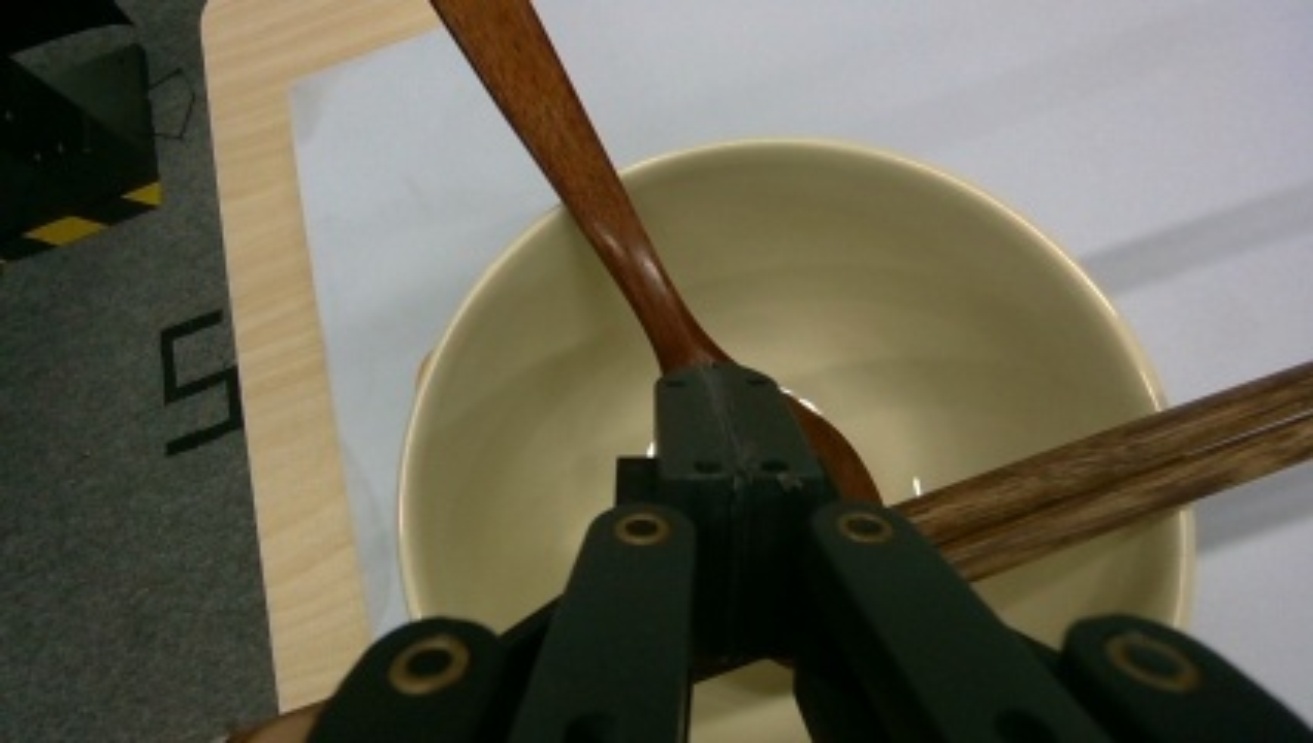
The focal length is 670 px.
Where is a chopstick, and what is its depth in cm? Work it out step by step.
Position in the image: (1042, 503)
Endpoints: (1103, 430), (1135, 520)
Apparent size = sqrt((1135 - 1103)^2 + (520 - 430)^2) = 96 px
True size: about 1.3 cm
Distance = focal length * true size / apparent size = 670 * 1.3 / 96 = 9.1 cm
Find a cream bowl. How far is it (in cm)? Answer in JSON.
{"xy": [868, 280], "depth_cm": 14.1}
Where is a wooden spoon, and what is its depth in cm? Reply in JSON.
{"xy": [562, 143], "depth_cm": 11.6}
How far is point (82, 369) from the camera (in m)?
0.994
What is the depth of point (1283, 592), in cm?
14.9
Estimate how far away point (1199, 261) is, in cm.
17.4
